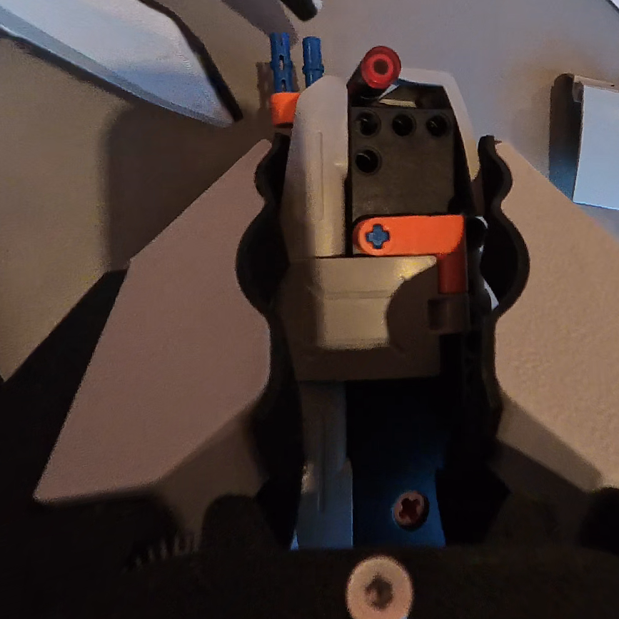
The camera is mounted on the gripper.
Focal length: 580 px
Pixel <119, 305> has a depth from the camera of 3.6 in.
Pixel <586, 93> has a depth from the camera of 6.8 in.
Pixel <460, 495> has a depth from the camera of 4.6 in.
Pixel <253, 31> has a depth from the camera of 7.1 in.
Pixel <339, 260> has a depth from the camera of 4.5 in.
